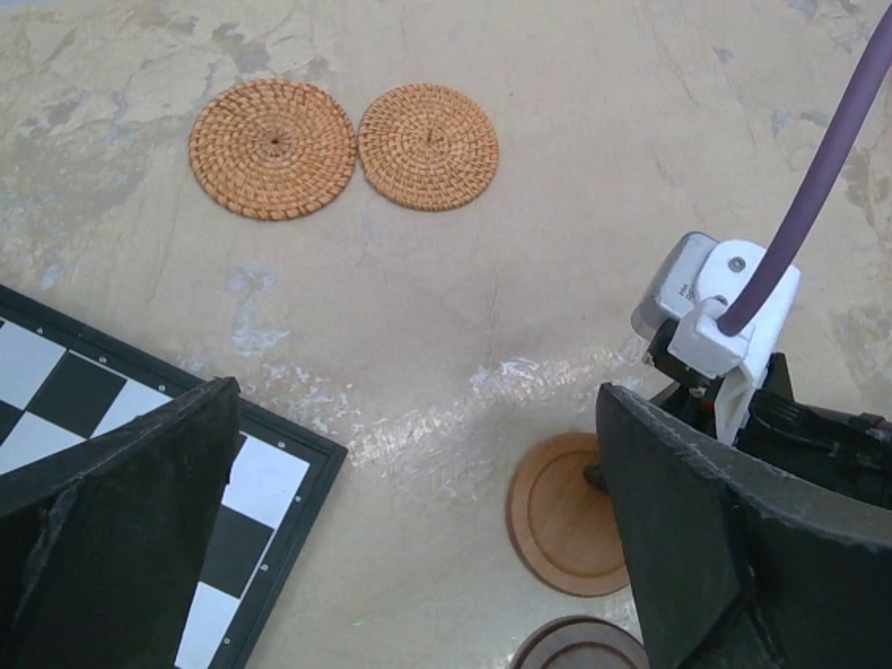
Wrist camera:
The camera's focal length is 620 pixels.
<question>Someone sees this photo directly on a screen. Which half, right or left, should they look at to find the part of the checkerboard at <33, 384>?</question>
<answer>Left</answer>
<question>In standard image coordinates, is the x value of the tan coaster at <274, 142> greater than half the image width?</question>
<answer>No</answer>
